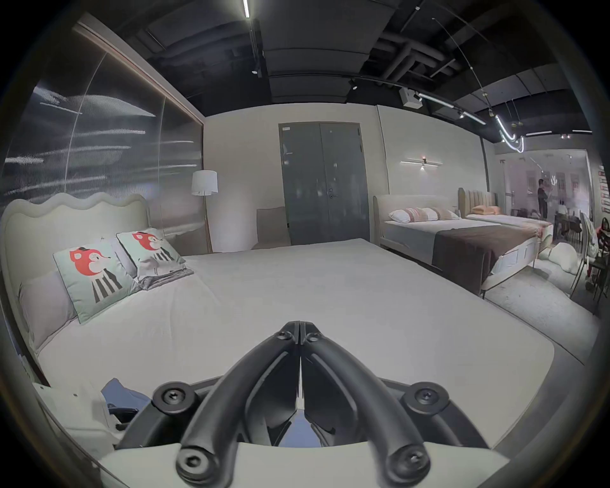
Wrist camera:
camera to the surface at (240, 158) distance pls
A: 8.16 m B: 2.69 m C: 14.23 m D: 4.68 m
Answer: B
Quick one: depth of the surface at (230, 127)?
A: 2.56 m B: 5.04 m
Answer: A
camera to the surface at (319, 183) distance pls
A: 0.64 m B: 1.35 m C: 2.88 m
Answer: C
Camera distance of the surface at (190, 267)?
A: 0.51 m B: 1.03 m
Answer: B
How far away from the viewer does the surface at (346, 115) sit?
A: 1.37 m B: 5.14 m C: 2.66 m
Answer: C
